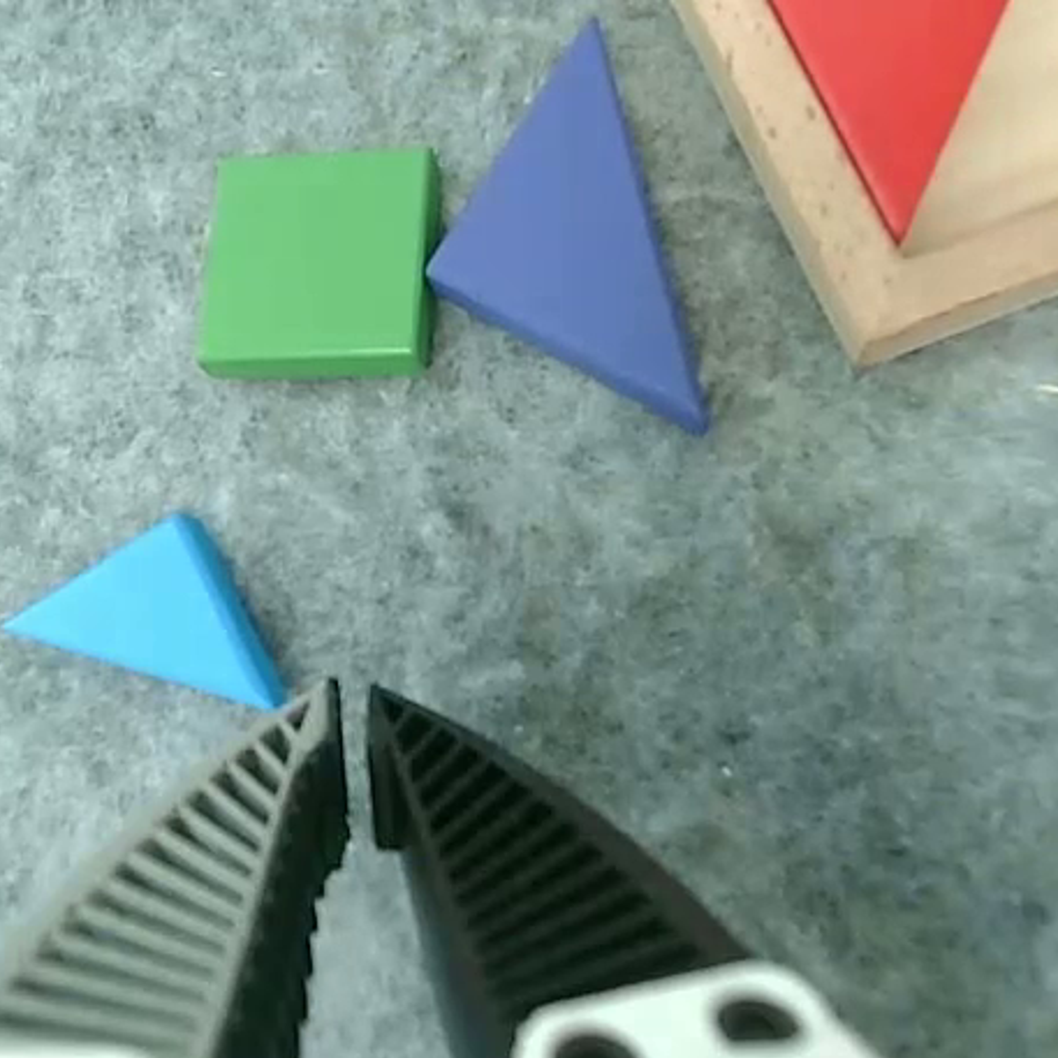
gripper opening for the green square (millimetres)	35
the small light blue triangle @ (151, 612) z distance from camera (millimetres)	150
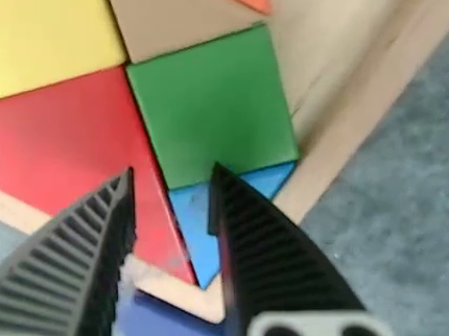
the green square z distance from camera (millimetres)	114
